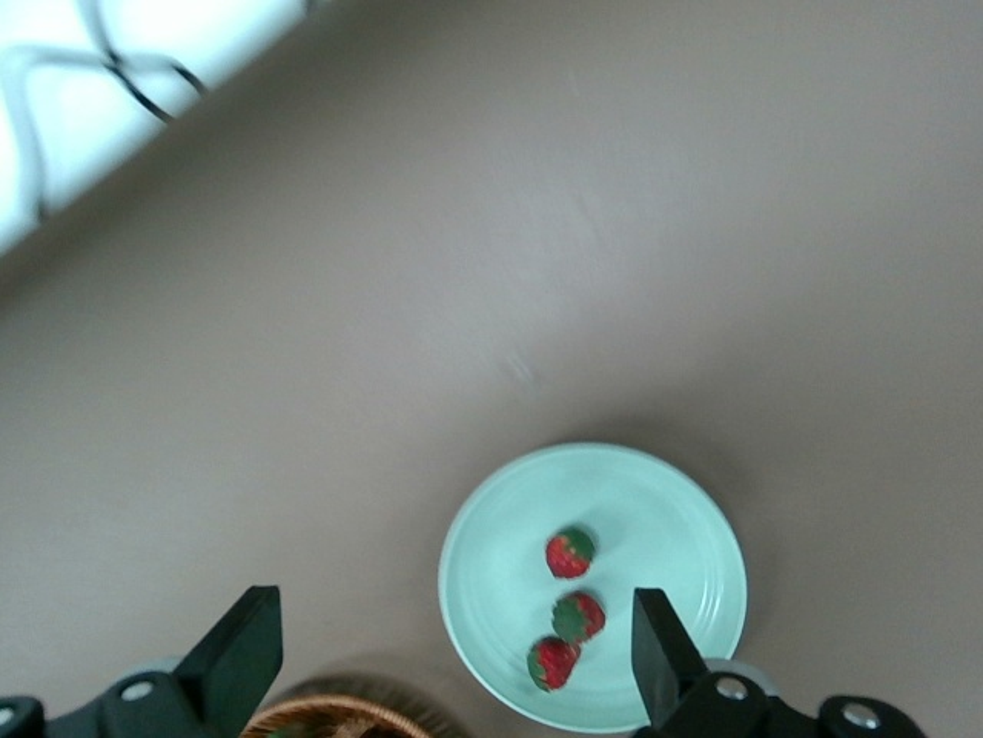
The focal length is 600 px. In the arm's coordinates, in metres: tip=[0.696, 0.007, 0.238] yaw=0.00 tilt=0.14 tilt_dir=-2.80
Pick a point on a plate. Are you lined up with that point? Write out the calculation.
Plate: pixel (507, 555)
Where the gripper would land: (530, 418)
Error right in the image ≈ -0.015 m
Error up in the image ≈ -0.095 m
Image right, in the arm's axes = (cos(yaw), sin(yaw)) = (cos(0.00), sin(0.00)) = (1.000, 0.000)
Image up, in the arm's axes = (-sin(yaw), cos(yaw)) = (0.000, 1.000)
Move = error right · image right + error up · image up = -0.015 · (1.000, 0.000) + (-0.095) · (0.000, 1.000) = (-0.015, -0.095) m
Goal = tip + move = (0.696, 0.007) + (-0.015, -0.095) = (0.681, -0.088) m
Distance to move = √((-0.015)² + (-0.095)²) = 0.096 m
Lined up (within 0.02 m)? 0.096 ≥ 0.02, so no
